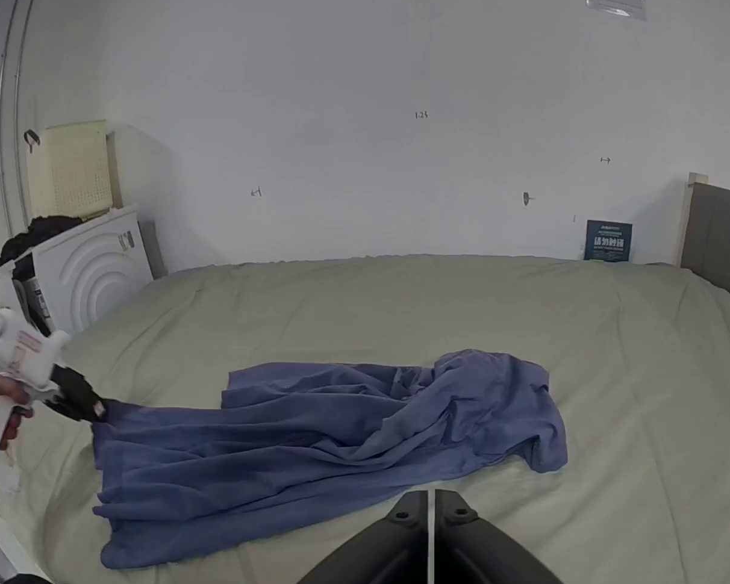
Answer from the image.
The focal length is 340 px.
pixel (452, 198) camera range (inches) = 43.4
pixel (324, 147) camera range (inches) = 45.7
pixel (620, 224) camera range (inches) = 37.4
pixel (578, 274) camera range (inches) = 31.5
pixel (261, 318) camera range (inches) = 30.1
